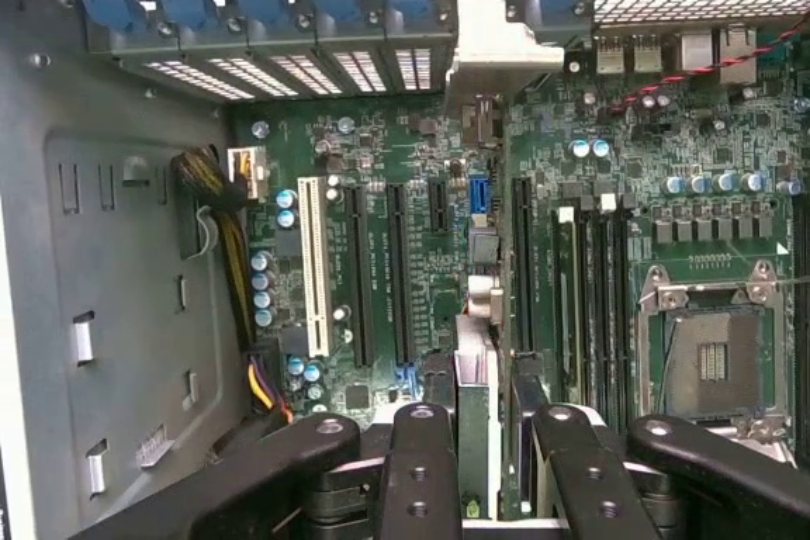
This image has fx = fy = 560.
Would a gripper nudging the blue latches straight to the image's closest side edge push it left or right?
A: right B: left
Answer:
B: left
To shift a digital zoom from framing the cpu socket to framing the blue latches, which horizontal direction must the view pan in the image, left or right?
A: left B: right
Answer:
A: left
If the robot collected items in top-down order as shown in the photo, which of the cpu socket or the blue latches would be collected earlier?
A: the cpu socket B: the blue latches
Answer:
B: the blue latches
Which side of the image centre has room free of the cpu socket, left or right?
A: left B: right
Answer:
A: left
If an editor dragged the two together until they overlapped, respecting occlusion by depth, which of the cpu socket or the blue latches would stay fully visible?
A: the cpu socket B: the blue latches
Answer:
B: the blue latches
